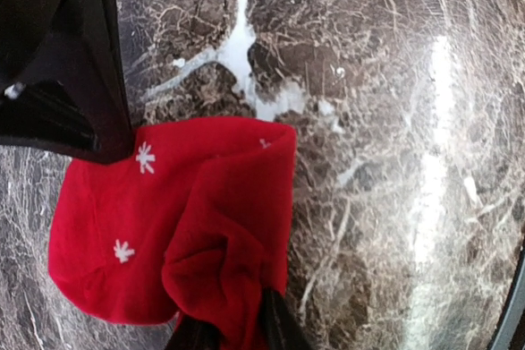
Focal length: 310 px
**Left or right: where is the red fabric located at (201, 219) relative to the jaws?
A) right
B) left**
B

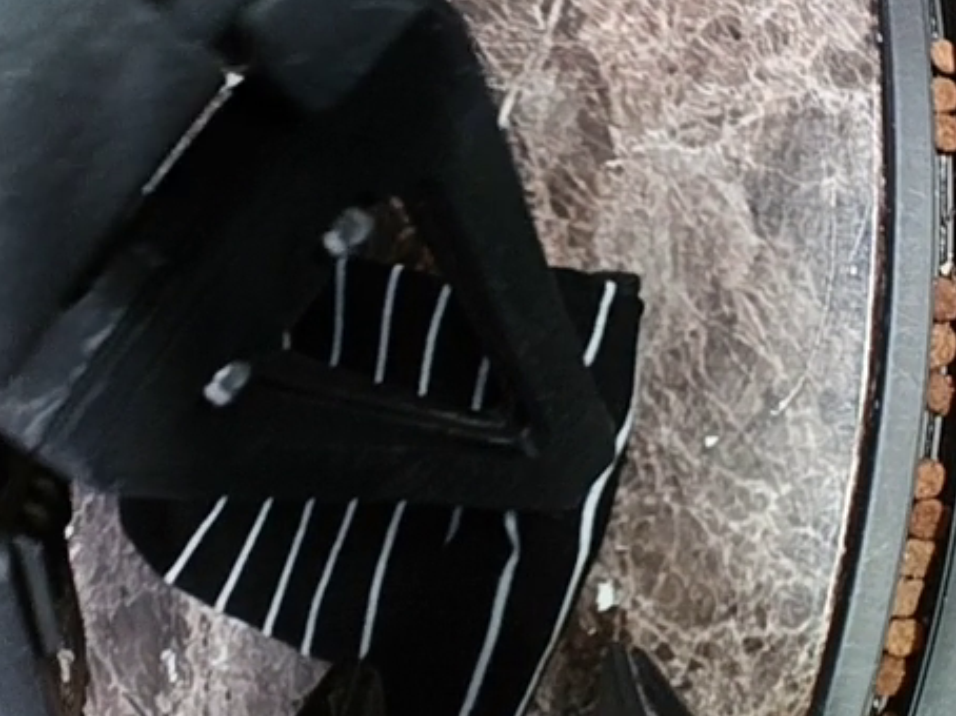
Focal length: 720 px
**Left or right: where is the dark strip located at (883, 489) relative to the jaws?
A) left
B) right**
B

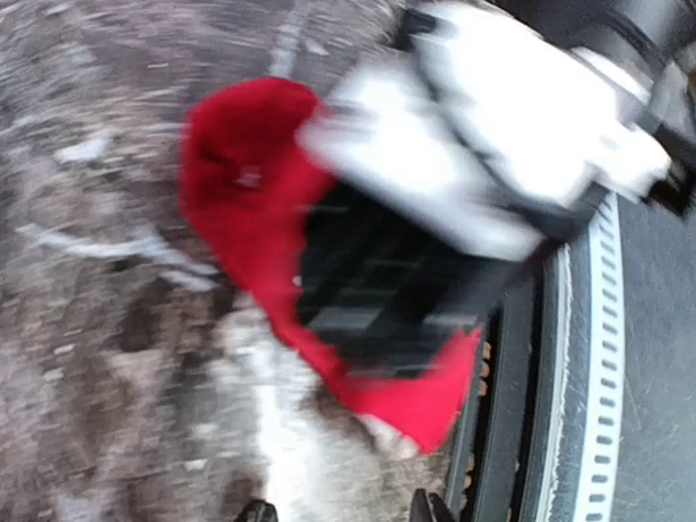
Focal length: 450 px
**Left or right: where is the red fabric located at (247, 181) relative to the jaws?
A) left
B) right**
A

